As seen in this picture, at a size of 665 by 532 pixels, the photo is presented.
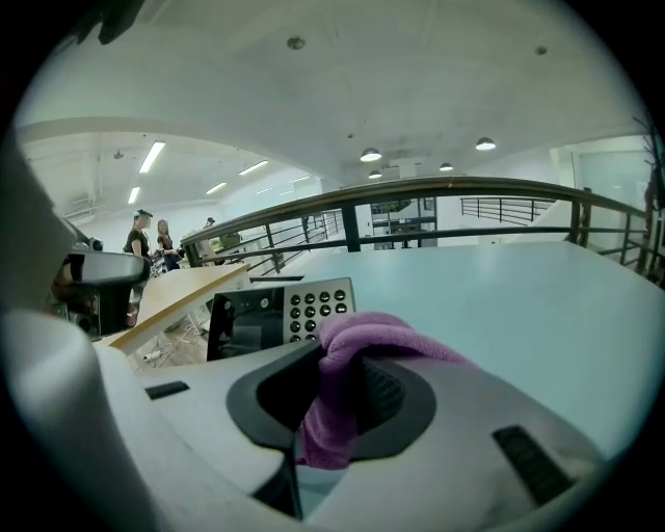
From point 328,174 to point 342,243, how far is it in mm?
4336

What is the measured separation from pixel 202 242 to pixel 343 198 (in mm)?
1366

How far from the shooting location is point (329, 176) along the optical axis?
4.374 meters

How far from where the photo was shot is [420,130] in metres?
2.886

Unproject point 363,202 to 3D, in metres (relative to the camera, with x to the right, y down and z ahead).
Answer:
(0.120, -0.256, 0.612)

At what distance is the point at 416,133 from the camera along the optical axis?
3038mm

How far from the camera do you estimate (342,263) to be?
0.533 meters

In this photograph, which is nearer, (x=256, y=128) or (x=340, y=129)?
(x=256, y=128)

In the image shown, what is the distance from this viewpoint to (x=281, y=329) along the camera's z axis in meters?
0.126

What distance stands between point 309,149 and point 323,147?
73.0 centimetres

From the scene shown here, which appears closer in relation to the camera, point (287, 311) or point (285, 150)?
point (287, 311)

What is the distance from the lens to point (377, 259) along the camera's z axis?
51.3 cm

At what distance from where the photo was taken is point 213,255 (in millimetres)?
1316

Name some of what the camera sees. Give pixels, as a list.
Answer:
- cloth (343, 373)

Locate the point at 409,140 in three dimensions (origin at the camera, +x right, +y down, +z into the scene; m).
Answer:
(2.079, -3.384, 3.383)

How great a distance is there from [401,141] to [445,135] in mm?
1195

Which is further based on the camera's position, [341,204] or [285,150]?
[285,150]

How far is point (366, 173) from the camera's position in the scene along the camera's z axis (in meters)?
5.332
